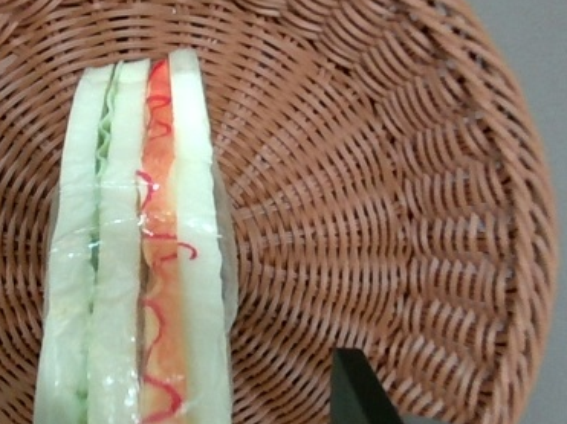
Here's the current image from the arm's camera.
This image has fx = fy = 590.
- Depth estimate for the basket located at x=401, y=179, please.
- 10.4 inches
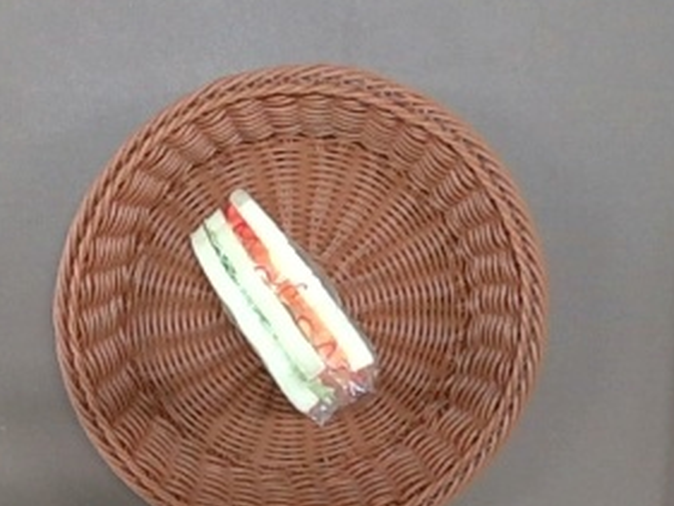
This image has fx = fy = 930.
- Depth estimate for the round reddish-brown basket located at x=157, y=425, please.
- 23.1 inches
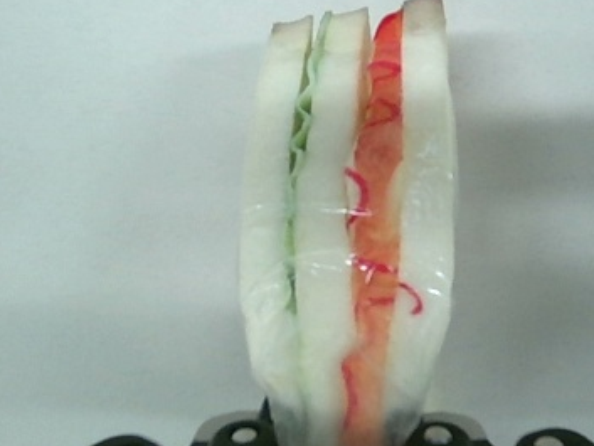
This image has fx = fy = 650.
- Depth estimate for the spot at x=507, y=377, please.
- 10.1 inches
